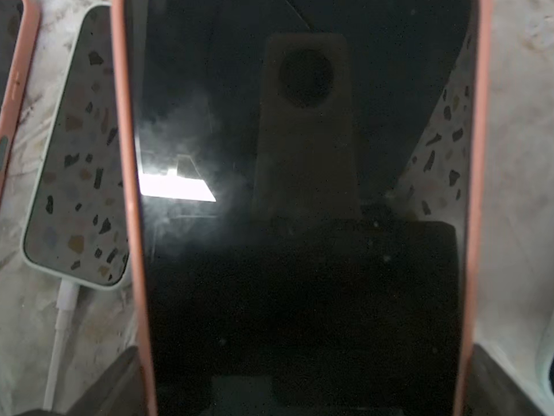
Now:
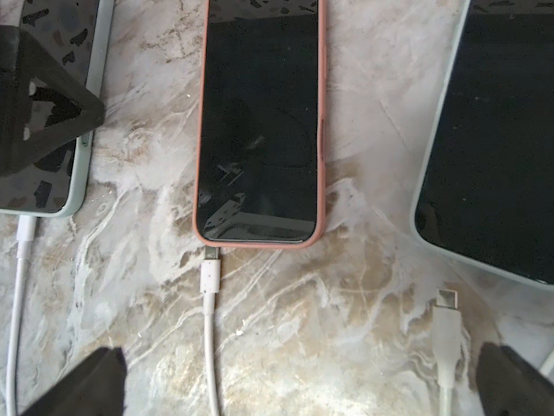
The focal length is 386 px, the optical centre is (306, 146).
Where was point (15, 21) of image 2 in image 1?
[67, 36]
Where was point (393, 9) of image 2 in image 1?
[531, 108]
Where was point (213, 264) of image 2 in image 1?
hidden
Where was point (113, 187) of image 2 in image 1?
hidden
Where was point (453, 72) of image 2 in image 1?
out of view
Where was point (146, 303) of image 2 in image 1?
hidden
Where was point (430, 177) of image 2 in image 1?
out of view
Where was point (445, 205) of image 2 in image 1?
out of view
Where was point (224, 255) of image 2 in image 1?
hidden
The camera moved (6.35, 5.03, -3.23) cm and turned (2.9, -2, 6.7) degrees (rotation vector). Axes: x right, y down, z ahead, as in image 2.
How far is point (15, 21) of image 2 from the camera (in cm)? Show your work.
In image 1: (67, 36)
Lens distortion: small, but non-square pixels can throw off triangulation
Depth by eye: about 28.9 cm
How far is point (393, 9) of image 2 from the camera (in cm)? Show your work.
In image 1: (531, 108)
Lens distortion: small, but non-square pixels can throw off triangulation
Depth by eye: about 21.5 cm
